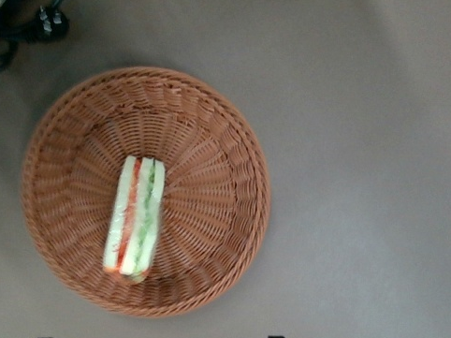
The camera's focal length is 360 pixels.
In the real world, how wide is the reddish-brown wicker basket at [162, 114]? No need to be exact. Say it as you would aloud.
Twenty-nine centimetres
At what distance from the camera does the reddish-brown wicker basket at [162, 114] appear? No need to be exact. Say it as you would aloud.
Forty-five centimetres
